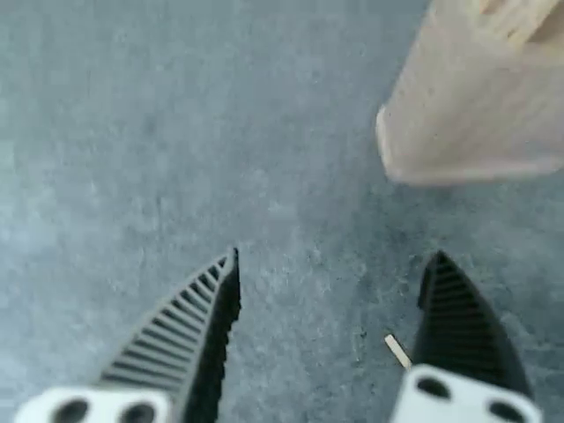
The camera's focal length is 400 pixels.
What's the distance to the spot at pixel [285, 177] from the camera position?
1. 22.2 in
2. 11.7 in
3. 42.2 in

2

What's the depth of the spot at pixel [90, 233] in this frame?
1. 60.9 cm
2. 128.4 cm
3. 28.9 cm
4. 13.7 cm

3

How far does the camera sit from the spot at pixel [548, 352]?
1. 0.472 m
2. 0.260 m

2

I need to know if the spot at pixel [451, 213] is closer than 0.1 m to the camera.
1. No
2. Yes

1

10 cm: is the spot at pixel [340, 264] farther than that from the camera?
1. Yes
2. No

1

